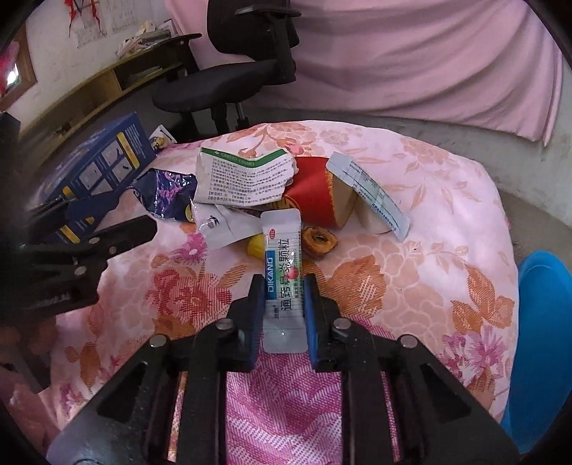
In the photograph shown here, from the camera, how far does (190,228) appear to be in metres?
0.157

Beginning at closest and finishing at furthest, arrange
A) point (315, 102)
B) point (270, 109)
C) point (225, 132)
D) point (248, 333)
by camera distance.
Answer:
point (248, 333), point (315, 102), point (270, 109), point (225, 132)

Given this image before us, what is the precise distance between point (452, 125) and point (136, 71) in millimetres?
1428

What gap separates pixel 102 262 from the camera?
0.080 m

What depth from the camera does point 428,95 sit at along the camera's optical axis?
1.980ft

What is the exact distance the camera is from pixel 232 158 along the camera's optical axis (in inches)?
5.93

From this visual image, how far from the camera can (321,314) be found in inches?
3.32

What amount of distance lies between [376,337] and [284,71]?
69.6 centimetres

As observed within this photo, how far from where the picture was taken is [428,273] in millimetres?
117

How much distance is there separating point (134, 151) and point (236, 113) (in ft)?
2.398

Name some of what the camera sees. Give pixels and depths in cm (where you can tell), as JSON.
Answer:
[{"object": "white label strip", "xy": [372, 193], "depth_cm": 13.6}, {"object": "blue plastic bin", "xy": [543, 340]}, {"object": "brown ring-shaped scrap", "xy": [320, 241]}, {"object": "white DIKANG medicine sachet", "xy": [282, 272], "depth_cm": 11.1}, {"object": "red paper cup", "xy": [315, 193], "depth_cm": 13.5}, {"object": "torn green-and-white leaflet", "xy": [243, 175], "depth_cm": 15.0}]

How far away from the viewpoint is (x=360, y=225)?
0.514ft

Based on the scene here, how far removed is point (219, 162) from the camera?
141 mm

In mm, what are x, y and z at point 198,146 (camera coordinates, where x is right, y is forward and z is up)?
(-116, 276, 114)

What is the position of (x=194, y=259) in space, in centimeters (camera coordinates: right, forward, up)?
(-5.9, 13.8, -2.1)

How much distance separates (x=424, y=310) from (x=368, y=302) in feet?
0.119

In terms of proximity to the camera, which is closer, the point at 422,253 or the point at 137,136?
the point at 422,253

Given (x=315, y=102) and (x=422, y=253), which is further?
(x=315, y=102)
